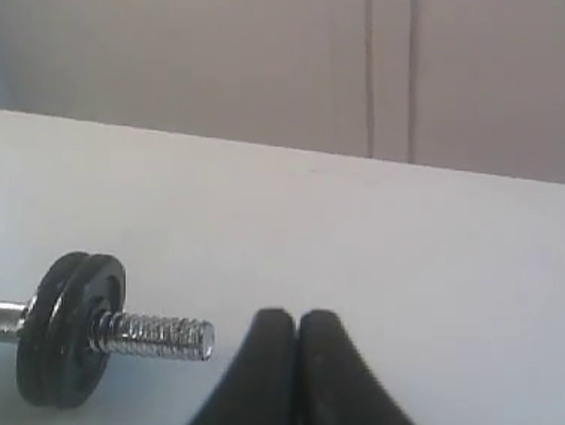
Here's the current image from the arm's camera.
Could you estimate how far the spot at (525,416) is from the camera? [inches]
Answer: 16.9 in
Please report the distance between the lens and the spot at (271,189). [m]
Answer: 0.627 m
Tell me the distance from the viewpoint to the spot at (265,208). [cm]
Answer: 60.7 cm
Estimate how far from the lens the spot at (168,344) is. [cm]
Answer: 43.8 cm
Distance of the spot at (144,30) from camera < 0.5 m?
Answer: nope
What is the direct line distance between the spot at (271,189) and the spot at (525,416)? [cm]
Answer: 28.2 cm
